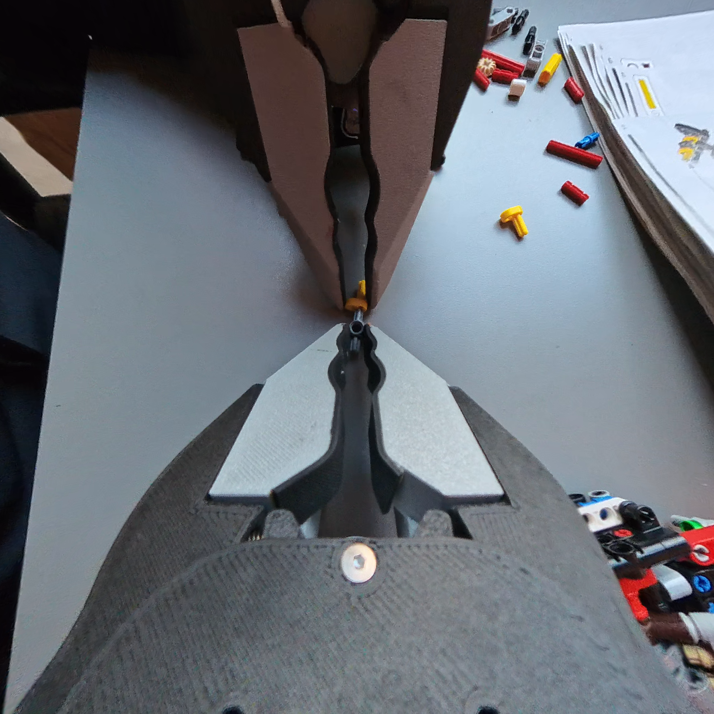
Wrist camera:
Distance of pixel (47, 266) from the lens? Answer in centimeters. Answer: ~21.9 cm
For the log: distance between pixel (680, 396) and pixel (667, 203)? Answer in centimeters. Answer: ~9.6 cm
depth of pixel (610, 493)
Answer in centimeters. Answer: ~13.5 cm
